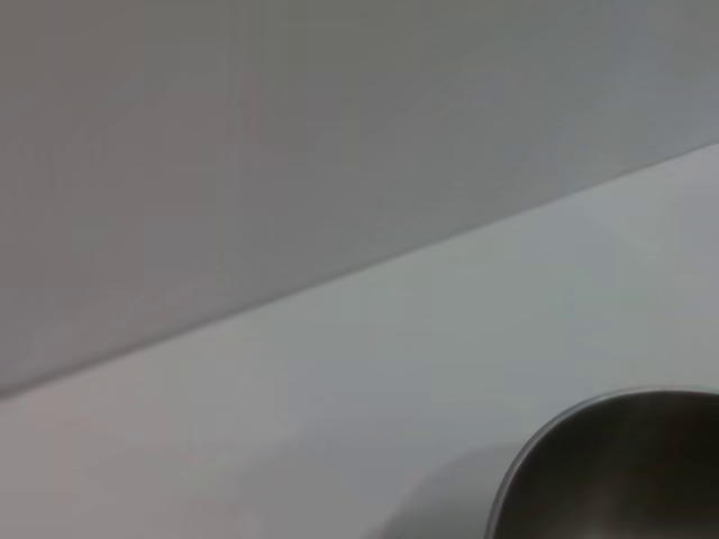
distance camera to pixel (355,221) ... 16.2 inches
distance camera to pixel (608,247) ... 19.9 inches
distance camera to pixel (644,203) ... 21.7 inches
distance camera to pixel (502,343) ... 16.9 inches
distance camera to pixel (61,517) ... 12.9 inches
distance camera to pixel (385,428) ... 14.8 inches
